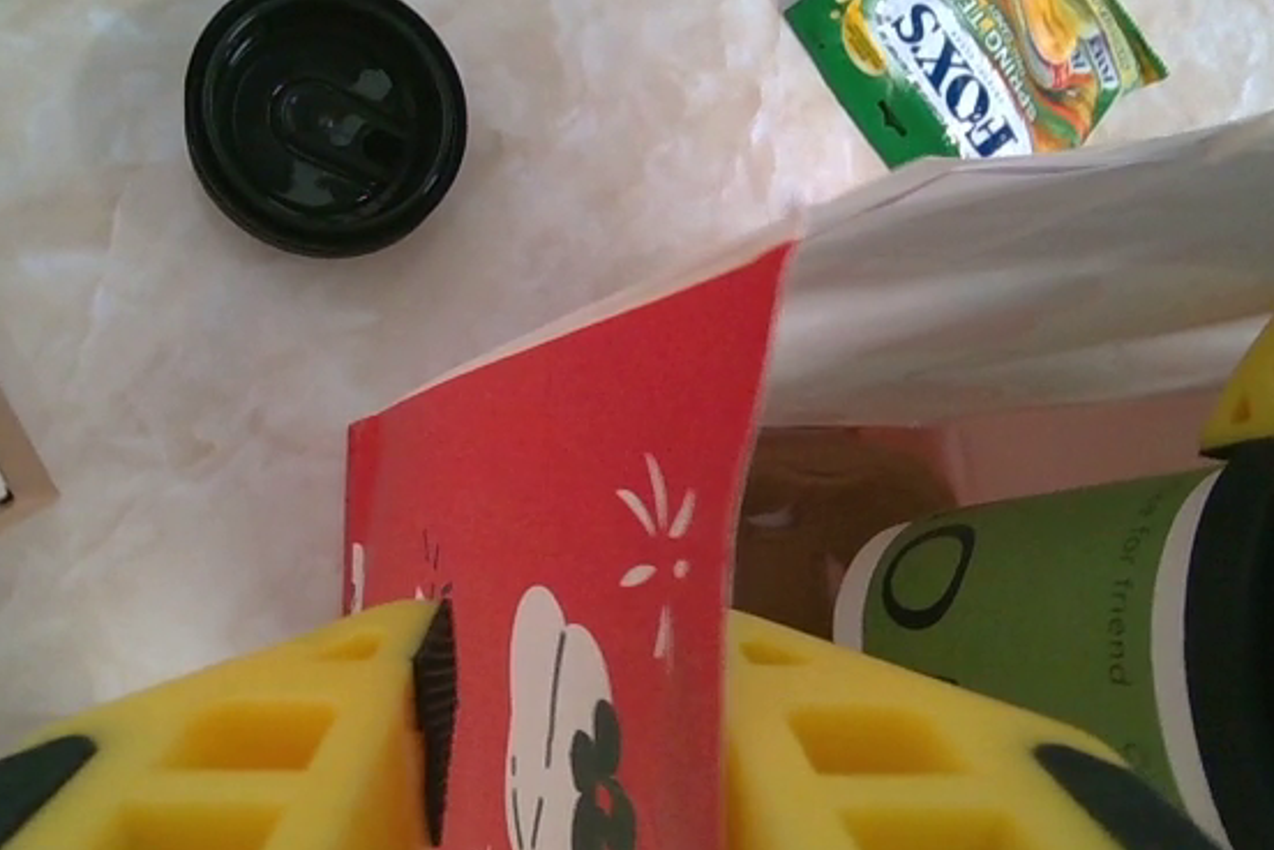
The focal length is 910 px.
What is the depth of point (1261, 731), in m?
0.13
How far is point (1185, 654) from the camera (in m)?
0.14
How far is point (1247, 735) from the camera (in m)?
0.13
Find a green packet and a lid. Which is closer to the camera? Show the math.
Green packet: at (979, 42), depth ≈ 39.4 cm
Lid: at (324, 88), depth ≈ 30.8 cm
Comparison: 30.8 < 39.4
Closer to the camera: lid
